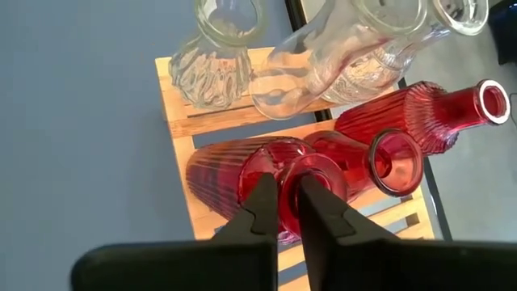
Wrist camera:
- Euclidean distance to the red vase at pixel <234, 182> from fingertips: 2.6cm.
